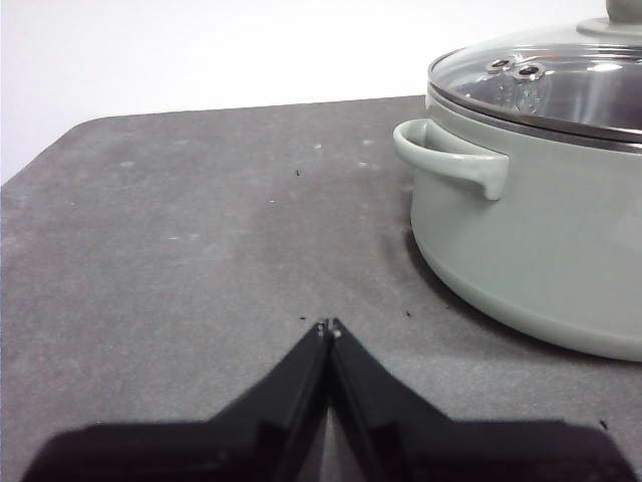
viewer distance to the steamer at column 533, row 241: 234 millimeters.
viewer distance to the surface at column 579, row 126: 204 millimeters.
viewer distance to the surface at column 280, row 323: 308 millimeters.
